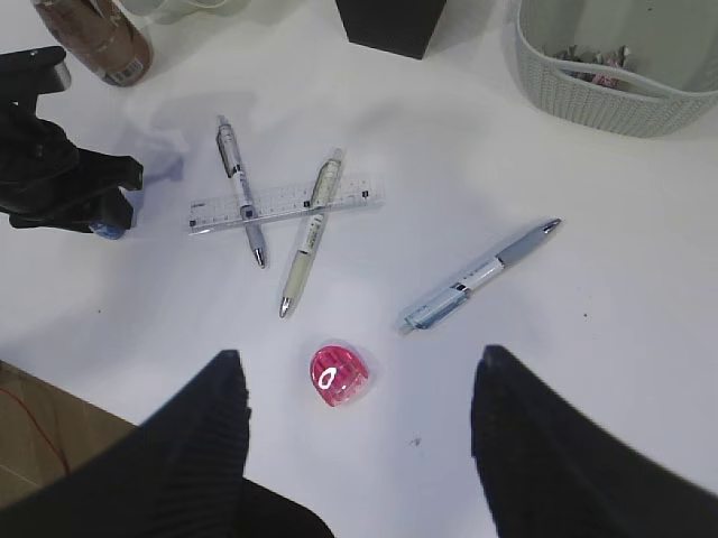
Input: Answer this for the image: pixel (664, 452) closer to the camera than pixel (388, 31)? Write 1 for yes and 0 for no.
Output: 1
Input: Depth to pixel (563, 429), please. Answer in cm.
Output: 8.4 cm from the camera.
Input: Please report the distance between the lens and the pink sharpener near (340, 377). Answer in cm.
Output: 40.4 cm from the camera.
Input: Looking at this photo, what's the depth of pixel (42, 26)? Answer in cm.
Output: Close to 57.9 cm.
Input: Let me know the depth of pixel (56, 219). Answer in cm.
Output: I'd estimate 41.2 cm.
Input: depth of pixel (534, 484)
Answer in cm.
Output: It's roughly 8.5 cm from the lens.
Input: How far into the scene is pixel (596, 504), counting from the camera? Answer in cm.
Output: Roughly 6.5 cm from the viewpoint.
